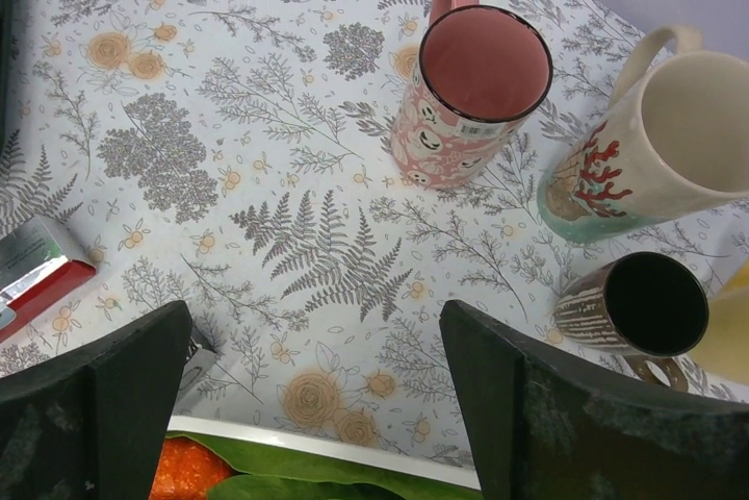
- A scan reads the image's pixels row by row starting from the top. Which does it reach first, the pink mug near (480, 83) or the tall mug near (722, 353)?
- the pink mug
- Were the photo printed and hung upside down on a wall, which of the pink mug near (480, 83) or the tall mug near (722, 353) would be seen nearer the floor?
- the pink mug
- Scanning sideways across the image, starting from which edge, right or left, would the tall mug near (722, 353) turn up later?
- left
- Would shifting the handle near (685, 33) to the right, in the camera's view, reduce its clearance from the pink mug near (480, 83)?
- no
- If a person described the pink mug near (480, 83) as being to the left of the handle near (685, 33) here, did they get it right?
- yes
- Once the photo is flipped left to right, which side of the frame holds the tall mug near (722, 353), right or left?
- left
